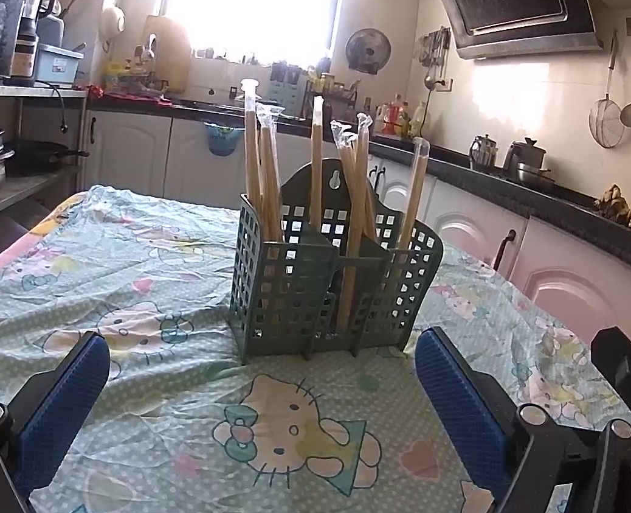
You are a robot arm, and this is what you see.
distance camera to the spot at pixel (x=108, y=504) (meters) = 0.141
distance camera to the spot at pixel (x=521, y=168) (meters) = 1.020
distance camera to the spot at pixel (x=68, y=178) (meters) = 1.439
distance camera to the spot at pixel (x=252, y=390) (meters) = 0.266
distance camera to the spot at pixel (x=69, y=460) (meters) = 0.156
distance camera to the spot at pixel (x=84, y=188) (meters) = 1.529
